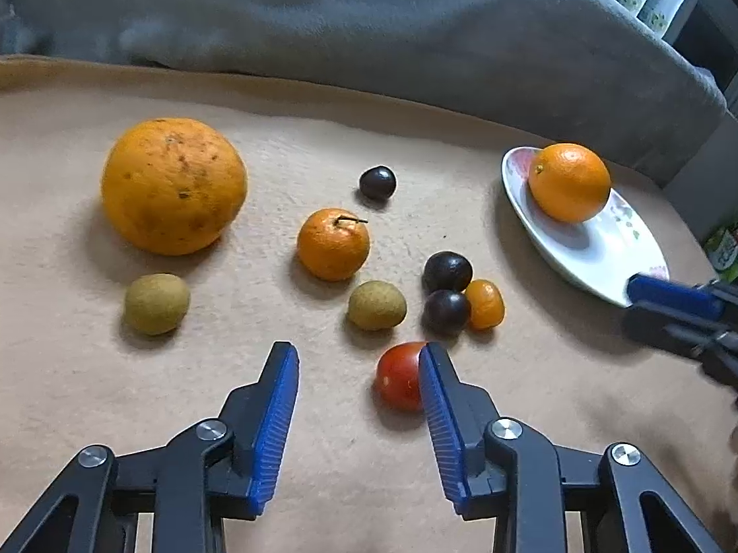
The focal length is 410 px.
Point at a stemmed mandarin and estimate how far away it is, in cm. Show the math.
Location: (333, 245)
Edges: (299, 228), (365, 261)
Span in pixels = sqrt((365 - 299)^2 + (261 - 228)^2) = 74 px
True span ≈ 3.6 cm
Distance from the camera = focal length * true span / span in pixels = 410 * 3.6 / 74 = 19.9 cm
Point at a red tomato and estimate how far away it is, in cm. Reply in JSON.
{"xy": [399, 375], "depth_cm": 16.2}
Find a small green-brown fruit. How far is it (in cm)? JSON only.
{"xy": [156, 303], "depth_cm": 15.1}
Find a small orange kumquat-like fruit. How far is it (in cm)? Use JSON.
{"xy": [484, 303], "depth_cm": 20.9}
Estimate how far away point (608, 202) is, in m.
0.337
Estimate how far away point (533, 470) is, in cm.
6.4
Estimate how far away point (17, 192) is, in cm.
17.2
